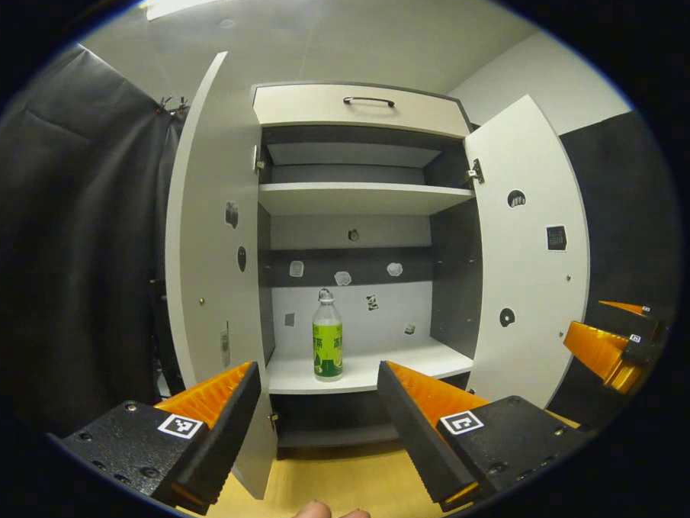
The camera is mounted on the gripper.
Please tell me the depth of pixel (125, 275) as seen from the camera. In this image, the depth of pixel (125, 275) is roughly 18.3 in.
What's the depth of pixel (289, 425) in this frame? The depth of pixel (289, 425) is 18.5 in.
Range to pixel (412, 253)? The z-distance from the camera to pixel (412, 253) is 27.6 in.
